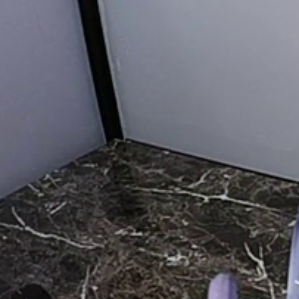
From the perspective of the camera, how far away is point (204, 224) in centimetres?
72.1

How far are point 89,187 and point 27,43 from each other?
0.308m

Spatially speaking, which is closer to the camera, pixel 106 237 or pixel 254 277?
pixel 254 277

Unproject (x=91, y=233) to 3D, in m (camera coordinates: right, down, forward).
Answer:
(-0.087, 0.126, 0.750)

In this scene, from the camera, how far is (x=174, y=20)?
2.875ft

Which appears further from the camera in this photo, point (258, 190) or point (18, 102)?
point (18, 102)

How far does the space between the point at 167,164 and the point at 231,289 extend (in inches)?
33.23

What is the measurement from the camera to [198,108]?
91.9cm

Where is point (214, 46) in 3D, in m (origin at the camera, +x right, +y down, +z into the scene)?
(0.108, -0.173, 0.831)

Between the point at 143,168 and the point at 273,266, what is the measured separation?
375 mm

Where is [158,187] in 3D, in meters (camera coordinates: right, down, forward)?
(0.015, 0.064, 0.845)

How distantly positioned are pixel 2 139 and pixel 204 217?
1.444ft

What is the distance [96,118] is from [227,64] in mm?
386

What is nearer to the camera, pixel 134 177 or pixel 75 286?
pixel 75 286

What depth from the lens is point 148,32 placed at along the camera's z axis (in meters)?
0.938

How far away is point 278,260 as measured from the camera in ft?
2.005

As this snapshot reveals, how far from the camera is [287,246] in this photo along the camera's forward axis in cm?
62.9

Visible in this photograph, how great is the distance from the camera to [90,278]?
2.132 feet

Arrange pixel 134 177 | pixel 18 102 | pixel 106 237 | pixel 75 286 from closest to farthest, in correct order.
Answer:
pixel 75 286 → pixel 106 237 → pixel 134 177 → pixel 18 102

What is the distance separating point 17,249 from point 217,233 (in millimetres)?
303

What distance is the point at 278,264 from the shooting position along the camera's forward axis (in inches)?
23.78

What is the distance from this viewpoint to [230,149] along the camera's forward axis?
2.947 feet

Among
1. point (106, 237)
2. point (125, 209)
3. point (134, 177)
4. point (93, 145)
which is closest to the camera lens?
point (106, 237)
